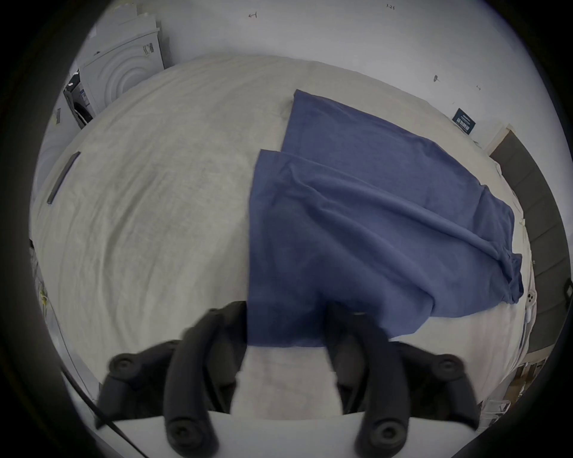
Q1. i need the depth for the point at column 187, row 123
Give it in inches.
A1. About 7.5 in from the camera.

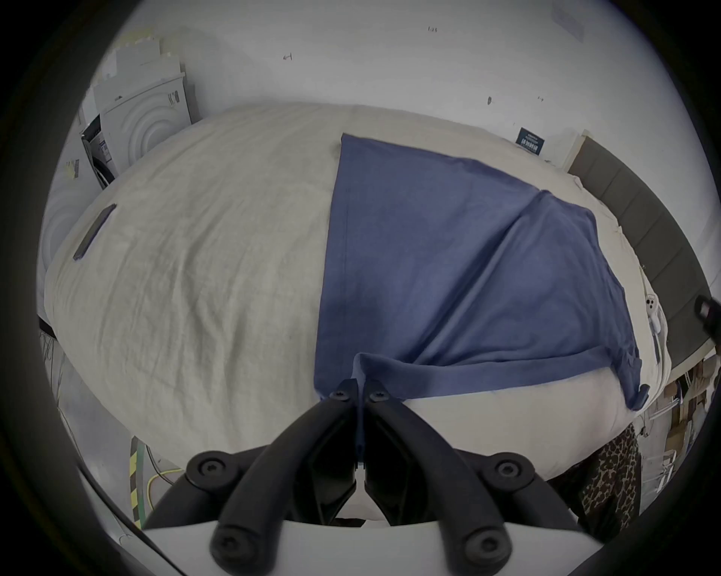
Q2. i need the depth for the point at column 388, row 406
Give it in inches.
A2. About 3.2 in from the camera.

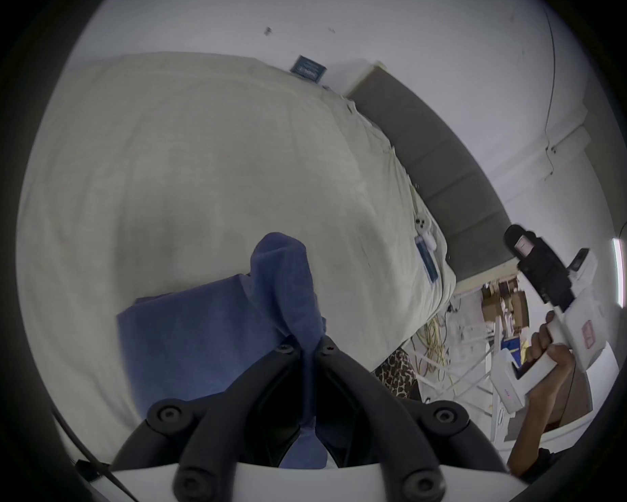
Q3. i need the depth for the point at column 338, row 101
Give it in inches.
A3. About 29.0 in from the camera.

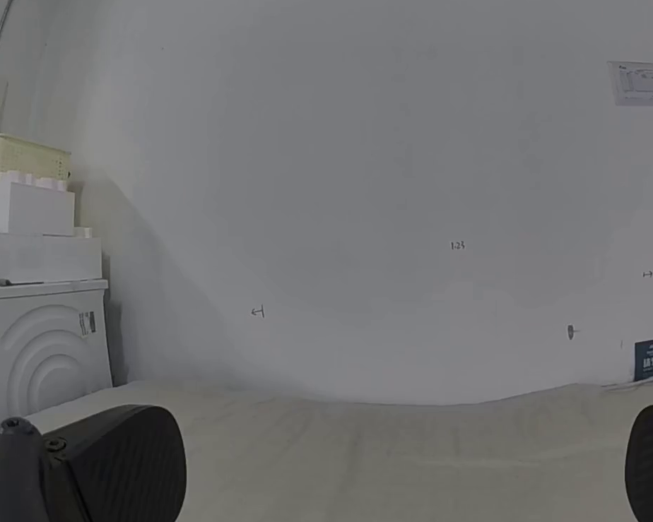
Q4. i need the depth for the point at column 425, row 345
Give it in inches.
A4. About 45.6 in from the camera.

